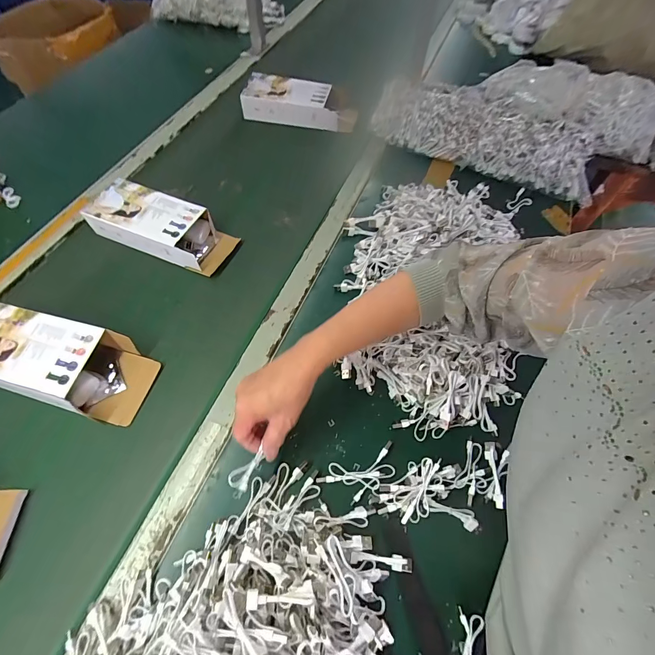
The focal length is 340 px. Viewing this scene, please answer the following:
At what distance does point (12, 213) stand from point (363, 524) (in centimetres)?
82.2

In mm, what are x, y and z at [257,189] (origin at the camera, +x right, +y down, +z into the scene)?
(-196, -384, 945)

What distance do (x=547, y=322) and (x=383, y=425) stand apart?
0.817 feet

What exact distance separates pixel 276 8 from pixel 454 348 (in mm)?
1202

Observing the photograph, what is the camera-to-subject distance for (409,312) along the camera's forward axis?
1.223ft

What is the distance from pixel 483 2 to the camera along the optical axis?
3.542 feet

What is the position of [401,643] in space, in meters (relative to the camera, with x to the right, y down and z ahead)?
(0.075, 0.321, 0.346)

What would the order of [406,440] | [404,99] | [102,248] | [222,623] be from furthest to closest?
[404,99] > [102,248] > [406,440] > [222,623]

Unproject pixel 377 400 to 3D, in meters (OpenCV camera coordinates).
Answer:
(0.069, 0.101, 0.470)

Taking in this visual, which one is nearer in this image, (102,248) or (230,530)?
(230,530)

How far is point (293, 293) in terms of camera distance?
0.552m

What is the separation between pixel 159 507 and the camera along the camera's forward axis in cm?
40.2

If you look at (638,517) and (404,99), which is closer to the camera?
(638,517)

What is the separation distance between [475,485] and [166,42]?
1.445 meters

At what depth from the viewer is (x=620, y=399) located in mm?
214

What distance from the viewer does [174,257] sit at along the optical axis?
560 millimetres

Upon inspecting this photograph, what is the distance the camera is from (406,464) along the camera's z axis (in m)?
0.430

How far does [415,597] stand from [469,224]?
1.692 feet

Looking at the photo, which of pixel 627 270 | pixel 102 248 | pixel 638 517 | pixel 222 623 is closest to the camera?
pixel 638 517

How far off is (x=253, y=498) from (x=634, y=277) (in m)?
0.406

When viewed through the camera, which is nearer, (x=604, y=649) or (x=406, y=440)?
(x=604, y=649)

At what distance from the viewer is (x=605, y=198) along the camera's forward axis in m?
0.894

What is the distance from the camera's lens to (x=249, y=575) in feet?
1.149
